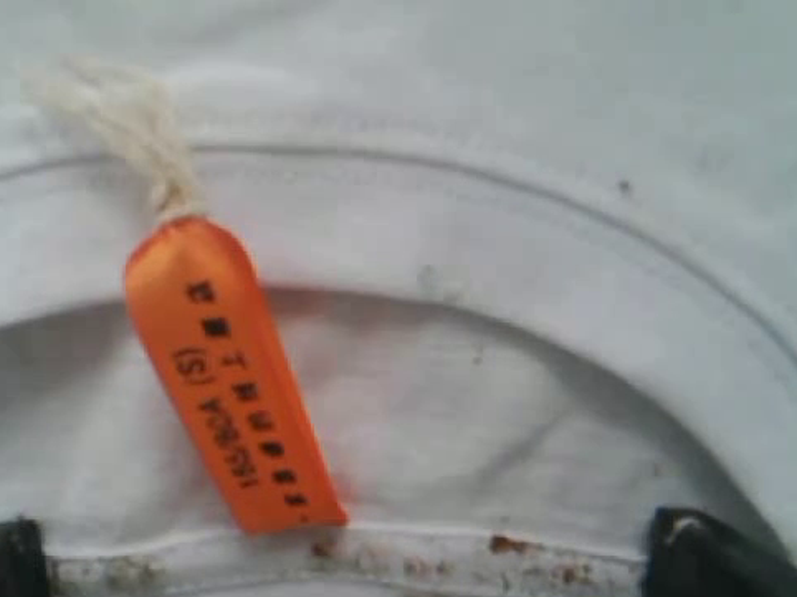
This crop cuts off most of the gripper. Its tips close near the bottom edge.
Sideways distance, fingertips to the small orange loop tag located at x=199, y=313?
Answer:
left 17 mm
